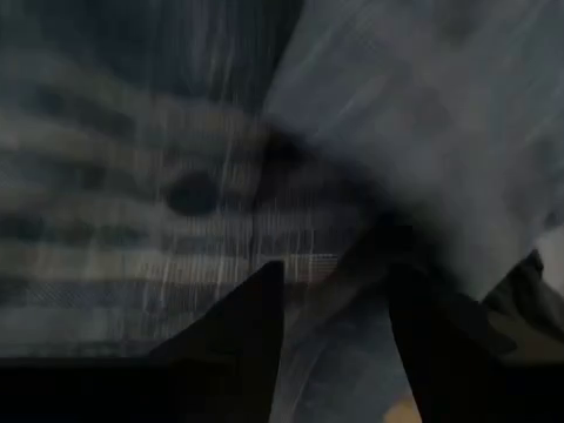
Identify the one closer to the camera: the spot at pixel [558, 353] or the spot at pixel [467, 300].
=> spot at pixel [558, 353]
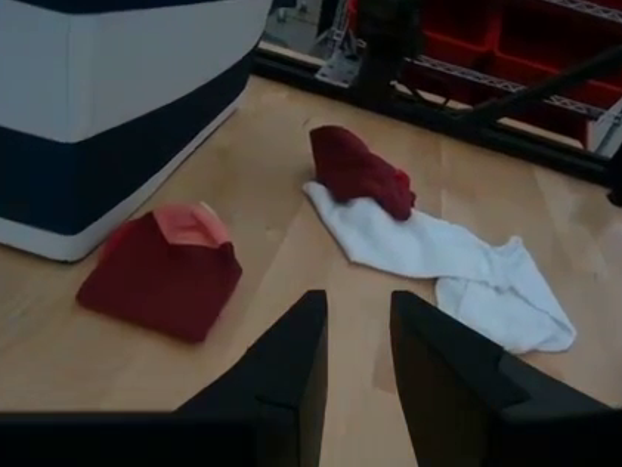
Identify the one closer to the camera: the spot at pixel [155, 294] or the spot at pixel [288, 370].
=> spot at pixel [288, 370]
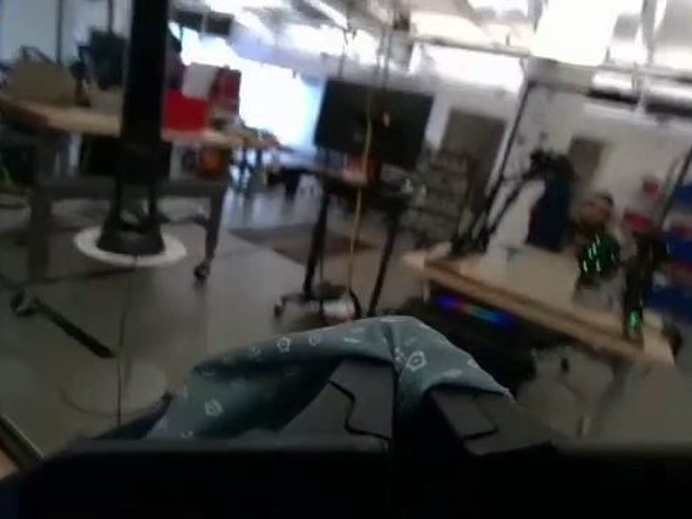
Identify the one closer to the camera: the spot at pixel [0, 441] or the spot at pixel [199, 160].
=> spot at pixel [0, 441]
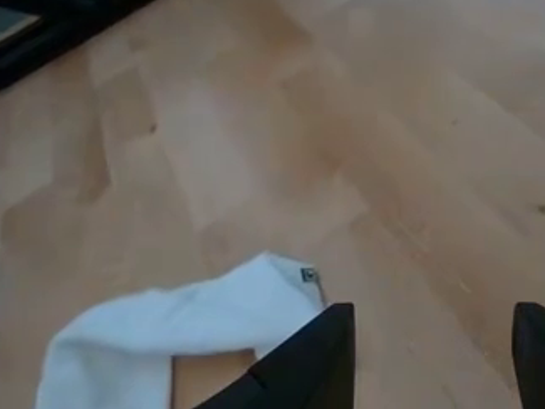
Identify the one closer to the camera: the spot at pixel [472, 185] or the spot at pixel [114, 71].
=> spot at pixel [472, 185]
